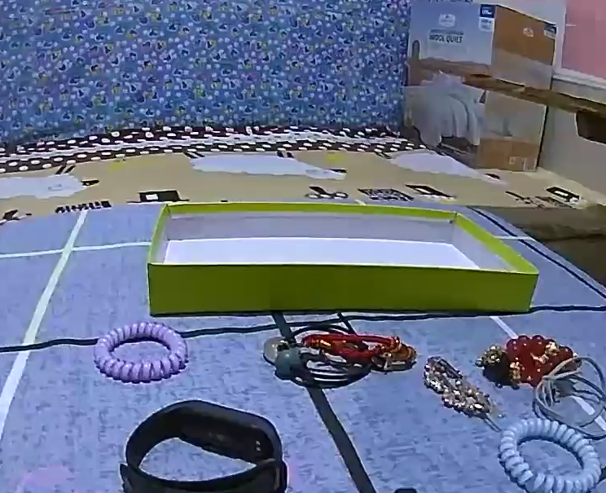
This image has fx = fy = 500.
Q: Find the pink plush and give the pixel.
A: Not in this picture
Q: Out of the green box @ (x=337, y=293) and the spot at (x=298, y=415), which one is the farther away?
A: The green box @ (x=337, y=293)
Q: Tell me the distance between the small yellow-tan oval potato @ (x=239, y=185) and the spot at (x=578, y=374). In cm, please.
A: Small yellow-tan oval potato not visible
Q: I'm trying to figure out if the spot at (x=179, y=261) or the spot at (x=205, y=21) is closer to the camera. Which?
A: The spot at (x=179, y=261)
